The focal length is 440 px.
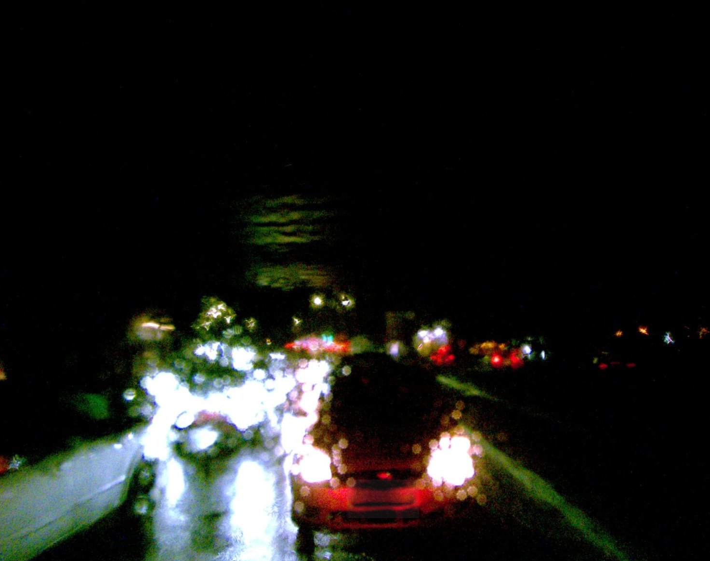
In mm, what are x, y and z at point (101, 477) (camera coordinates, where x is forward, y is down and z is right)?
(3600, 1647, -2132)

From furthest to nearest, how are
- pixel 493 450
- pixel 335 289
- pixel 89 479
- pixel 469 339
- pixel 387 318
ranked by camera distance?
pixel 469 339 → pixel 387 318 → pixel 335 289 → pixel 493 450 → pixel 89 479

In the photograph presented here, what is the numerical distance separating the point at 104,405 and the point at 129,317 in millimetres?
19632

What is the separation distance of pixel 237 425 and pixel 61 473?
505 cm

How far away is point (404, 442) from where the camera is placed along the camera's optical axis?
12.8ft

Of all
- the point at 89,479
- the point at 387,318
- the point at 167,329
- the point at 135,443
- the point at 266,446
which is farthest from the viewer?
the point at 387,318

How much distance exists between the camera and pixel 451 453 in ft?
11.9

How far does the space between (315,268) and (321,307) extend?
63190mm

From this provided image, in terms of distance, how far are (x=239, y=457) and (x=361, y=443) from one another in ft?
14.8

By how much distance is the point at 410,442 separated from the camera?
153 inches

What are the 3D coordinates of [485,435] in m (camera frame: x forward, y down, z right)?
(7.43, 2.75, 2.35)

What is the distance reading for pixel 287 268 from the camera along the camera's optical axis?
59.1ft

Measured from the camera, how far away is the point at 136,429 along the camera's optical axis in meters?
4.43

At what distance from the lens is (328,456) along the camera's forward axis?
362 centimetres

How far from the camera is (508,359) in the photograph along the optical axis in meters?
29.3

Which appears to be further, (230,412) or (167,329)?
(167,329)

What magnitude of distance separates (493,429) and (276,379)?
5.67m

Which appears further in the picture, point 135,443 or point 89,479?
point 135,443

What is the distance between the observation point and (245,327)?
7645 cm

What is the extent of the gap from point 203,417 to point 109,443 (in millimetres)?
4269

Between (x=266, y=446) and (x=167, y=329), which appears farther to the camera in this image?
(x=167, y=329)

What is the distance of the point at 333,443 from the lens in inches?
151

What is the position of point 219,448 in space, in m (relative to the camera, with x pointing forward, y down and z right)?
(7.93, 3.08, -2.53)
